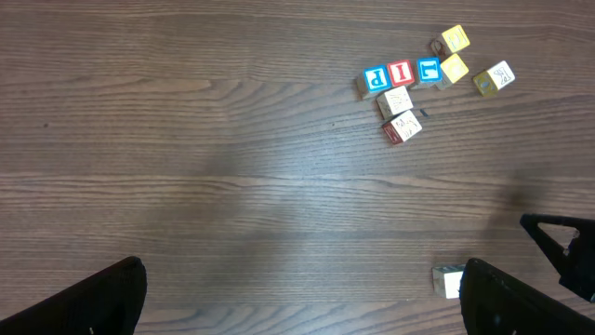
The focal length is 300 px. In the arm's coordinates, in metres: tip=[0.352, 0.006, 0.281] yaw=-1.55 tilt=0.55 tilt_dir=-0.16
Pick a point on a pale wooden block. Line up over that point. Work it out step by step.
Pale wooden block: at (447, 274)
Going straight down, the gripper lands at: (272, 214)
Gap right in the picture ~ 0.216 m
Gap up in the picture ~ -0.072 m
Picture right, in the arm's axes = (cos(yaw), sin(yaw)) = (cos(-1.55), sin(-1.55)) = (0.021, -1.000)
Picture up, in the arm's axes = (-sin(yaw), cos(yaw)) = (1.000, 0.021)
Move = gap right * picture right + gap up * picture up = 0.216 * (0.021, -1.000) + (-0.072) * (1.000, 0.021) = (-0.067, -0.218) m
New position = tip + move = (0.352, 0.006) + (-0.067, -0.218) = (0.285, -0.212) m
Length of the move = sqrt((-0.067)**2 + (-0.218)**2) = 0.228 m
Already lined up (within 0.02 m)? 0.228 >= 0.02, so no
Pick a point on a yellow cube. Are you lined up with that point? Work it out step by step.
Yellow cube: at (451, 42)
Going straight down, the gripper lands at: (272, 214)
Gap right in the picture ~ 0.228 m
Gap up in the picture ~ 0.222 m
Picture right, in the arm's axes = (cos(yaw), sin(yaw)) = (cos(-1.55), sin(-1.55)) = (0.021, -1.000)
Picture up, in the arm's axes = (-sin(yaw), cos(yaw)) = (1.000, 0.021)
Move = gap right * picture right + gap up * picture up = 0.228 * (0.021, -1.000) + 0.222 * (1.000, 0.021) = (0.227, -0.223) m
New position = tip + move = (0.352, 0.006) + (0.227, -0.223) = (0.579, -0.217) m
Length of the move = sqrt(0.227**2 + (-0.223)**2) = 0.318 m
Lined up (within 0.02 m)? 0.318 >= 0.02, so no
